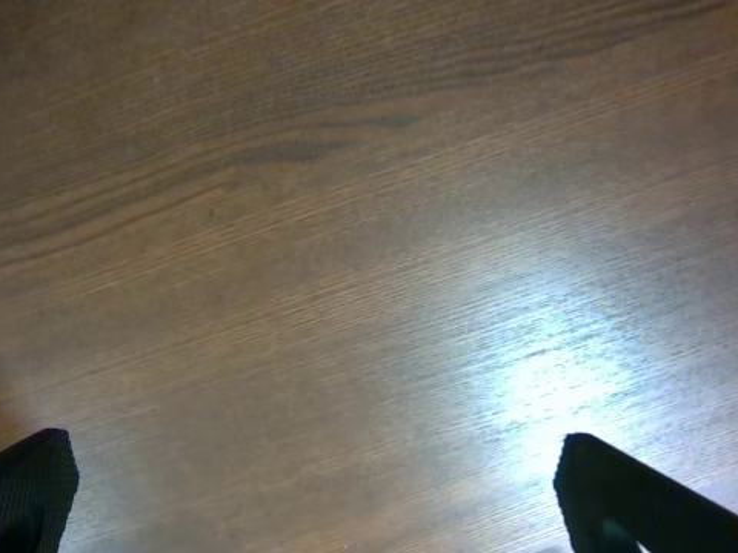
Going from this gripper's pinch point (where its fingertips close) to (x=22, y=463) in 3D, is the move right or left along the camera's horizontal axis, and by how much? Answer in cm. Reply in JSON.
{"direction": "left", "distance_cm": 4.4}

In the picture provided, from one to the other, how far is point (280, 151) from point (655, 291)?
233 mm

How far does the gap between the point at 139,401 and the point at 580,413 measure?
27.0 cm

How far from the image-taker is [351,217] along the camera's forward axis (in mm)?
273

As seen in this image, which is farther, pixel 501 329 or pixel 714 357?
pixel 714 357

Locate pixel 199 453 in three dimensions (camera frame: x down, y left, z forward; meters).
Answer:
(0.108, 0.104, 0.295)

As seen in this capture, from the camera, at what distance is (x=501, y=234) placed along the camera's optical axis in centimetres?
28.9

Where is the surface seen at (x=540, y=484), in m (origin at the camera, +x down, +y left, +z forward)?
(0.135, -0.110, 0.336)

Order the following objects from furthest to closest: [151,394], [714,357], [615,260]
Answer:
[714,357] > [615,260] > [151,394]

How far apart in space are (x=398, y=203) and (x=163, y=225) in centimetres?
12.8

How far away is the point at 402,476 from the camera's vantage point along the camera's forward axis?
1.048 feet

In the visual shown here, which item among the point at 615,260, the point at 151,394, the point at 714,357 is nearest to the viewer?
the point at 151,394

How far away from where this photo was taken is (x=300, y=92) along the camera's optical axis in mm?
253

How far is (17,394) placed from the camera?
26.9cm

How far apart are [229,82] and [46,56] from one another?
0.299ft

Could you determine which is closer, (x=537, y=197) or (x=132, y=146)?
(x=132, y=146)

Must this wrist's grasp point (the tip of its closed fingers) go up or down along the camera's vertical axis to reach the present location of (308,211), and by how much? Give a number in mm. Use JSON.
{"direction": "up", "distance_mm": 70}

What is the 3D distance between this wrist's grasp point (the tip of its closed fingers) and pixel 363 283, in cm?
19.2

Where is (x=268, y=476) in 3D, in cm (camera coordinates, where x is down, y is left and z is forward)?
(12.5, 6.3, 30.6)

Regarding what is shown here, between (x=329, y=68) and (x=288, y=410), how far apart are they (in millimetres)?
194

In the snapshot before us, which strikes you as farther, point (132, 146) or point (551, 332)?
point (551, 332)

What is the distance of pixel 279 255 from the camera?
27.2 centimetres

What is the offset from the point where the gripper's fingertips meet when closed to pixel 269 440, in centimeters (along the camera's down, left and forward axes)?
(6.5, 5.0, 20.5)

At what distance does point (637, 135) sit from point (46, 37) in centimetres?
31.2

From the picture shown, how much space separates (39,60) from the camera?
0.753ft

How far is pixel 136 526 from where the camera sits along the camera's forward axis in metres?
0.301

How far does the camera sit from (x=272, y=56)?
0.810 feet
